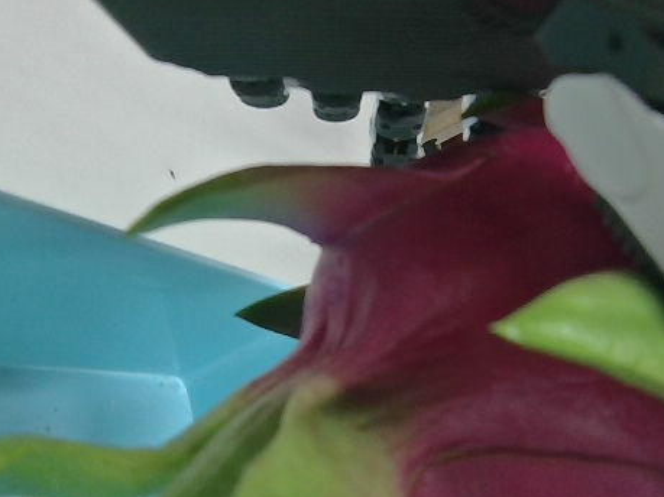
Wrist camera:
> Is the camera more than 20 centimetres away from the fruit at column 522, row 392? Format: JSON
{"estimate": false}
> From this vantage point, how far off is the spot at pixel column 385, row 321? In centimeters, please. Format: JSON
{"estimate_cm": 10.6}
> Compute the depth of the spot at pixel column 358, row 408 in camera coordinates. In centimeters, please. Format: JSON
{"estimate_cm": 10.5}
